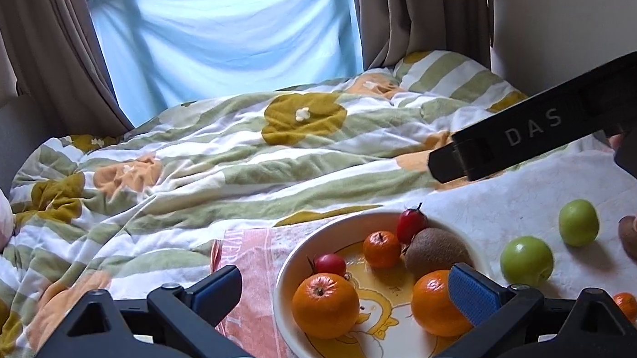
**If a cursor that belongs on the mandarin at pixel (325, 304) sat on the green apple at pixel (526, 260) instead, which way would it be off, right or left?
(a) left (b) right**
(b) right

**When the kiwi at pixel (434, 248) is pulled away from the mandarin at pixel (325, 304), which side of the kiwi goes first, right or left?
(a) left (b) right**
(b) right

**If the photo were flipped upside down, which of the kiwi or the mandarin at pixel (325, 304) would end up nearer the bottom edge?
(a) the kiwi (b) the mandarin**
(a) the kiwi

